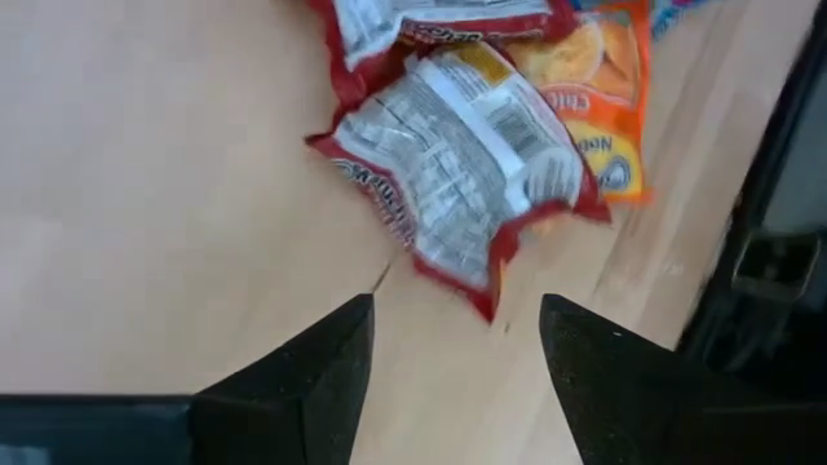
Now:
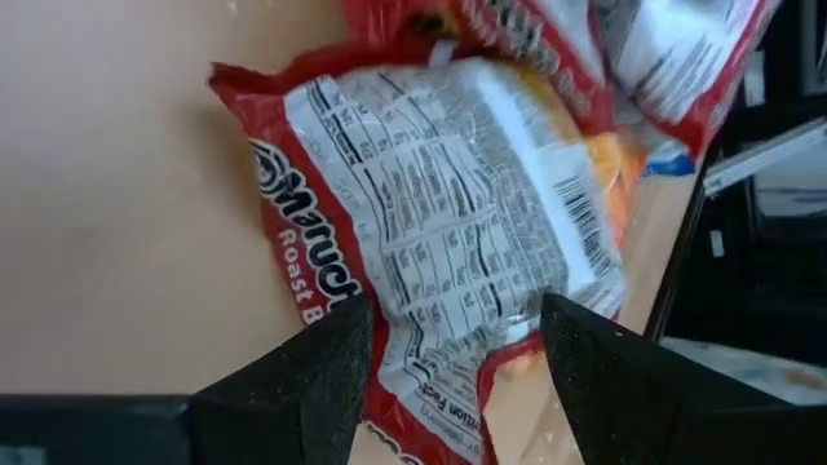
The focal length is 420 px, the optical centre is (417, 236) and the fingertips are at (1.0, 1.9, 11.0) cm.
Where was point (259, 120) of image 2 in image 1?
[329, 150]
